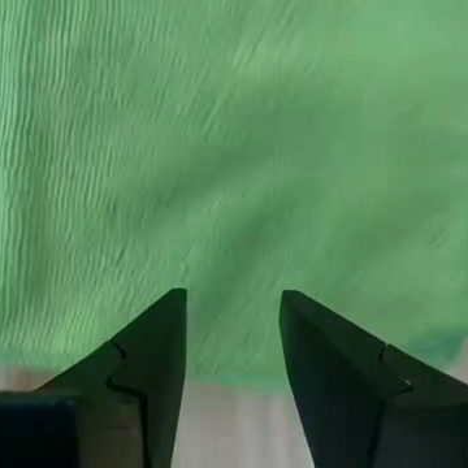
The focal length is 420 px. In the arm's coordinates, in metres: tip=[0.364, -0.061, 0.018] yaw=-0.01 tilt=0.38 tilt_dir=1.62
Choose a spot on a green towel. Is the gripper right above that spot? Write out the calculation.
Green towel: at (63, 156)
Where the gripper would land: (236, 297)
Error right in the image: about -0.058 m
Error up in the image: about 0.047 m
Image right, in the arm's axes = (cos(yaw), sin(yaw)) = (cos(-0.01), sin(-0.01)) = (1.000, -0.010)
Image up, in the arm's axes = (-sin(yaw), cos(yaw)) = (0.010, 1.000)
Move = error right * image right + error up * image up = -0.058 * (1.000, -0.010) + 0.047 * (0.010, 1.000) = (-0.058, 0.048) m
Target = tip + move = (0.364, -0.061) + (-0.058, 0.048) = (0.306, -0.013) m
Length of the move = sqrt((-0.058)^2 + 0.048^2) = 0.075 m
Lined up (within 0.02 m)? 0.075 >= 0.02, so no
